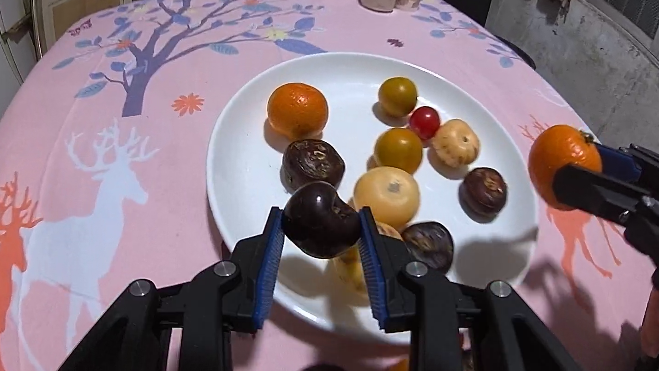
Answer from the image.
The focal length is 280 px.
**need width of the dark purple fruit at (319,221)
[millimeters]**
Roughly 32 mm.

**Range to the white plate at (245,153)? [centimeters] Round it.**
Roughly 20 cm.

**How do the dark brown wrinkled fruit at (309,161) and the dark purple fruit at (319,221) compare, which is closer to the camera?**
The dark purple fruit.

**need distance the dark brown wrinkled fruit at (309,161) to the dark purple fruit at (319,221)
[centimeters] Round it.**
Roughly 8 cm.

